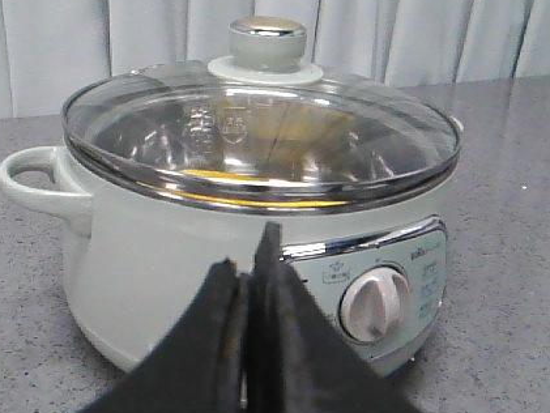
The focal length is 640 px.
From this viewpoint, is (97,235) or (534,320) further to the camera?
(534,320)

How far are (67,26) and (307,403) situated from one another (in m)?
0.756

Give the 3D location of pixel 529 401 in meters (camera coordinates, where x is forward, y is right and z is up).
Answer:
(0.392, 0.149, -0.114)

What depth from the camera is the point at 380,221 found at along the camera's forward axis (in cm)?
31.5

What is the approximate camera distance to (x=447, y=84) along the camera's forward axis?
3.342 feet

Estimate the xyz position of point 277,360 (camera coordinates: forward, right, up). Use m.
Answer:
(0.093, 0.000, -0.022)

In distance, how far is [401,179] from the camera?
1.039 feet

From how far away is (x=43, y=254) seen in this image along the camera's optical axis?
1.647 feet

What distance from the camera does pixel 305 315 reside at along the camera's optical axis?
10.0 centimetres

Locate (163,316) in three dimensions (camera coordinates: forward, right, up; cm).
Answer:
(32.7, -5.6, -5.6)

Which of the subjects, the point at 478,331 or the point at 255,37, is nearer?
the point at 255,37

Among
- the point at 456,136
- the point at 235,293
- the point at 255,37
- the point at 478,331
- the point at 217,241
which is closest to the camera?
the point at 235,293

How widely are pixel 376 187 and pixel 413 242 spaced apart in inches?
1.47

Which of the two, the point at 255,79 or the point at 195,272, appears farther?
the point at 255,79

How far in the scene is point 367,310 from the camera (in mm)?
318

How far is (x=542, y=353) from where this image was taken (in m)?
0.432

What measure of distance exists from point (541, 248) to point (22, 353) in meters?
0.416

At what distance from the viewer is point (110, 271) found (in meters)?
0.337

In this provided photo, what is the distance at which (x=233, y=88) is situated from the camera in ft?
1.181

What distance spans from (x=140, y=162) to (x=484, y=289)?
304 mm

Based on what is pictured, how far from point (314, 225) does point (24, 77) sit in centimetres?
57.4

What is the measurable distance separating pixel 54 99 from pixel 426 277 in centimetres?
58.7

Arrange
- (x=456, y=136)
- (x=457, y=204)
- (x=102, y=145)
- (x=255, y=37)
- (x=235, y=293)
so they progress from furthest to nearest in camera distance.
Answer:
1. (x=457, y=204)
2. (x=456, y=136)
3. (x=255, y=37)
4. (x=102, y=145)
5. (x=235, y=293)
